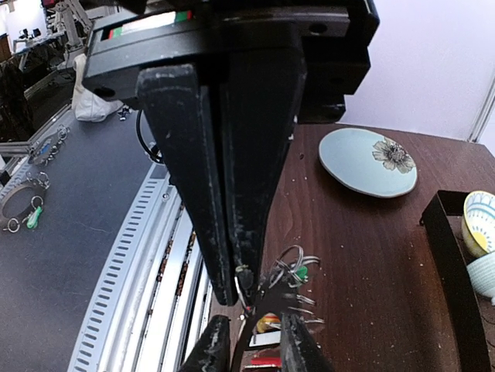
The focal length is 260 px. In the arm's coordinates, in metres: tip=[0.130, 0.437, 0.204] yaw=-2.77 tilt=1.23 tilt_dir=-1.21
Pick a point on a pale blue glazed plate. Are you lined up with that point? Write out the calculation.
Pale blue glazed plate: pixel (365, 160)
Going straight down, the gripper lands: below the picture
Offset right in the picture: about 0.219 m
Offset up in the picture: about 0.337 m
Picture right, in the arm's axes = (cos(yaw), sin(yaw)) = (cos(-2.77), sin(-2.77)) = (-0.932, -0.363)
Picture up, in the arm's axes = (-sin(yaw), cos(yaw)) = (0.363, -0.932)
Move = offset right * picture right + offset up * picture up = 0.219 * (-0.932, -0.363) + 0.337 * (0.363, -0.932) = (-0.082, -0.394) m
Goal = tip + move = (0.130, 0.437) + (-0.082, -0.394) = (0.048, 0.043) m
Distance to move = sqrt((-0.082)^2 + (-0.394)^2) = 0.402 m
Lined up (within 0.02 m)? 0.402 >= 0.02, so no
